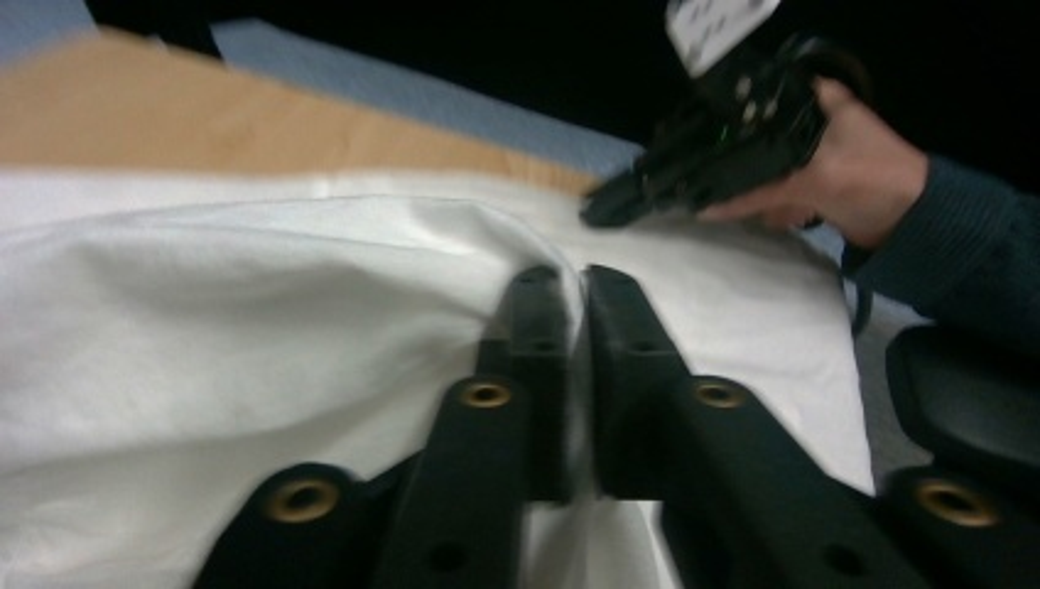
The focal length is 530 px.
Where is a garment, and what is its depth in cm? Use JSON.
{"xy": [955, 263], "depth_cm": 27.5}
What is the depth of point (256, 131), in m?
0.384
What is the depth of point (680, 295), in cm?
30.2
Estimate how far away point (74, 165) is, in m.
0.338
